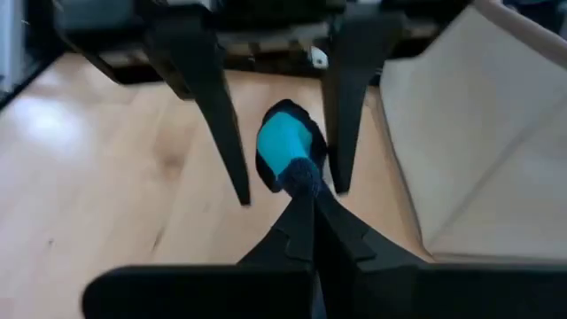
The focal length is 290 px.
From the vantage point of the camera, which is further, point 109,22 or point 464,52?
point 464,52

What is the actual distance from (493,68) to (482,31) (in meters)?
0.03

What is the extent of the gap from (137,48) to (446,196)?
0.848 feet

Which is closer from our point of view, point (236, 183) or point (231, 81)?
point (236, 183)

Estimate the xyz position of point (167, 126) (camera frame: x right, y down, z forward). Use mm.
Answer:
(-147, -42, 364)

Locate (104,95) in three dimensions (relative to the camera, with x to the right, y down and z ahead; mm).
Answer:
(-246, -88, 391)

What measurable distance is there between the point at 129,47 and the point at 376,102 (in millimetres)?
398

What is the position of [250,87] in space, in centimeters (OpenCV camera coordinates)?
(-5.1, -11.1, 44.2)

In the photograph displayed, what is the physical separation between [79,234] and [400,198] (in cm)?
32.8

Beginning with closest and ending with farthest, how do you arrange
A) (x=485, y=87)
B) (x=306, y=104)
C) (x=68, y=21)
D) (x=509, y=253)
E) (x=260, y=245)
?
(x=260, y=245)
(x=68, y=21)
(x=485, y=87)
(x=509, y=253)
(x=306, y=104)

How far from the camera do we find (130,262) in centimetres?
24.5

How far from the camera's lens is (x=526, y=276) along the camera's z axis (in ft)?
0.11

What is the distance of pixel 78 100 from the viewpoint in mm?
378

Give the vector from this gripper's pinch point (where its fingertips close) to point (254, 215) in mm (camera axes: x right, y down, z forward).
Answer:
(-39, 39, 181)

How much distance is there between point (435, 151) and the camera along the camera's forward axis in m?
0.27

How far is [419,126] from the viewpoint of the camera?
0.31m

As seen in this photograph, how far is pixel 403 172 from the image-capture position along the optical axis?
13.76 inches

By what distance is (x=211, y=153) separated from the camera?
1.119 ft

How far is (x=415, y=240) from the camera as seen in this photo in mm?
293

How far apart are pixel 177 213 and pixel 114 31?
0.667ft

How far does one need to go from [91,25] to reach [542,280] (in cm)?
14.5

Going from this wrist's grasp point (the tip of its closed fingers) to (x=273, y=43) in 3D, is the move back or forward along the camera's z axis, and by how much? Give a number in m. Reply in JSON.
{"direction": "forward", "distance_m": 0.026}

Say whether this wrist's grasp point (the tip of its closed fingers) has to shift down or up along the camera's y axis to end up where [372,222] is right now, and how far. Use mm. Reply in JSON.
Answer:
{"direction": "down", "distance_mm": 49}

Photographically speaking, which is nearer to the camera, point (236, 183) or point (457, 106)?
point (236, 183)

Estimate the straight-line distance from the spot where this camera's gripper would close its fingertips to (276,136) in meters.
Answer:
0.04

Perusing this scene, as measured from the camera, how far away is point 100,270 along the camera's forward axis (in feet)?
0.78

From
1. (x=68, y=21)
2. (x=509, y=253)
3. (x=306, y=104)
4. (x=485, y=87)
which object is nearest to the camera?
(x=68, y=21)
